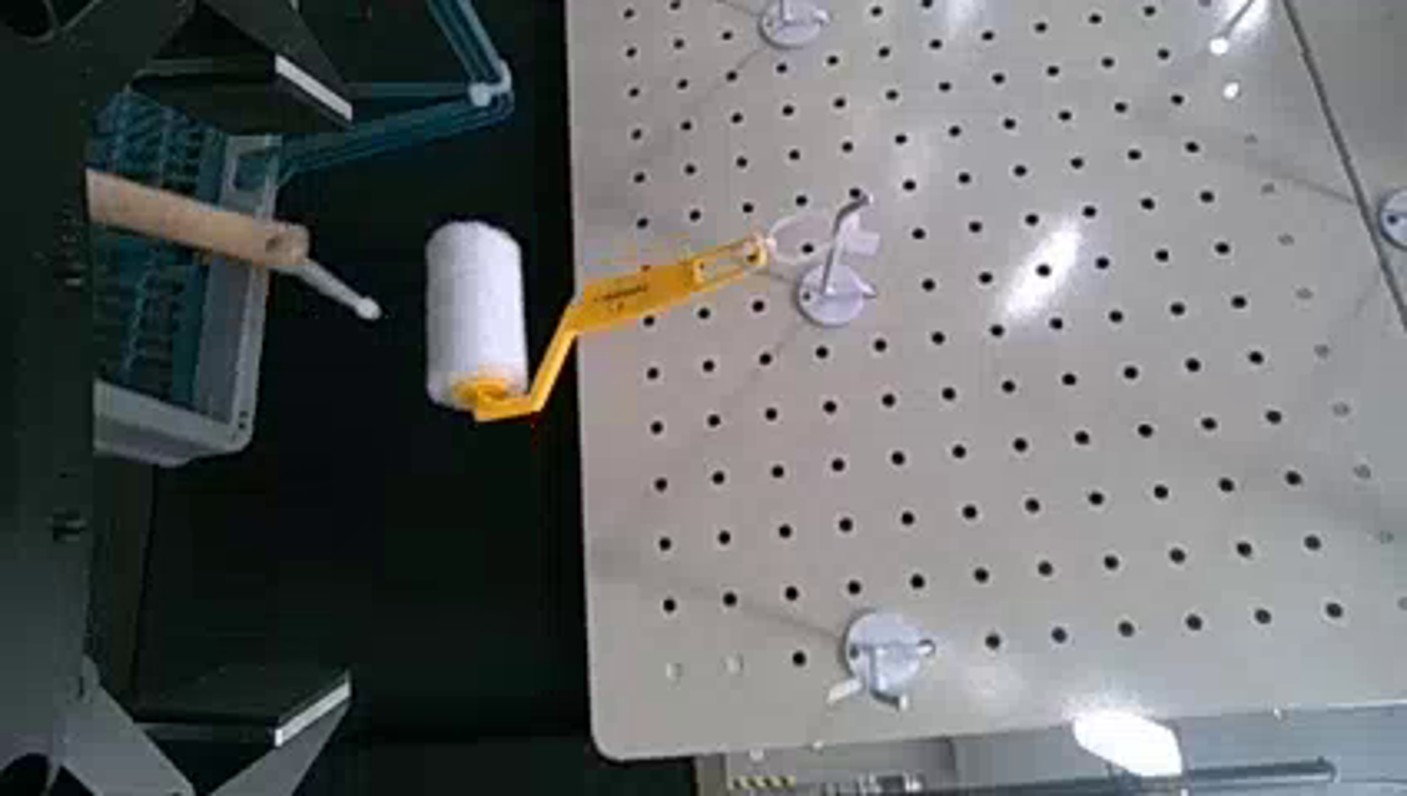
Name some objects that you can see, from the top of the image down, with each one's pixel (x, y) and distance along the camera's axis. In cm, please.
1. blue plastic basket: [147, 293], 29.7 cm
2. white hook: [831, 293], 36.4 cm
3. white pegboard: [1113, 419], 33.7 cm
4. white hook: [884, 655], 32.0 cm

